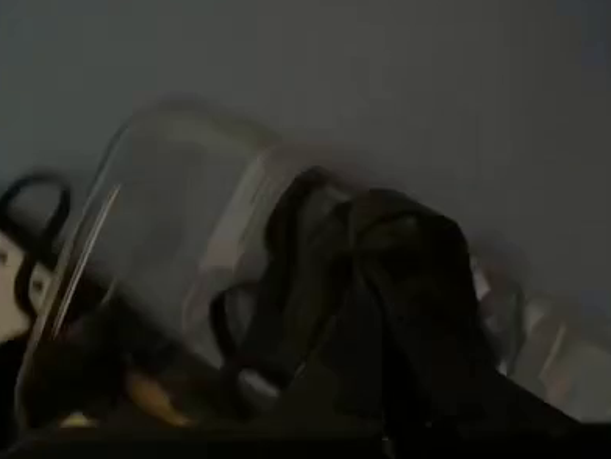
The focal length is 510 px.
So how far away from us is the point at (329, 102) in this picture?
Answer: 25.8 cm
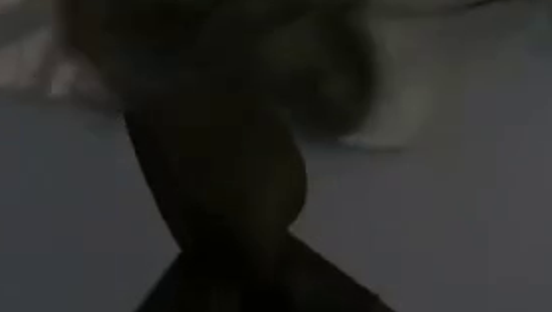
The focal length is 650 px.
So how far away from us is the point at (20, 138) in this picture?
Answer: 24.3 cm
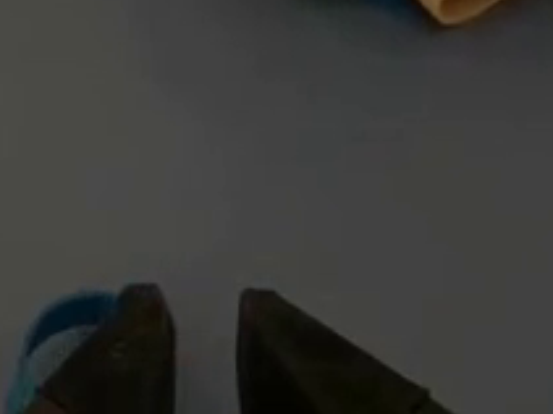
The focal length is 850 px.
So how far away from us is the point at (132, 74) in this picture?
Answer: 24.7 cm
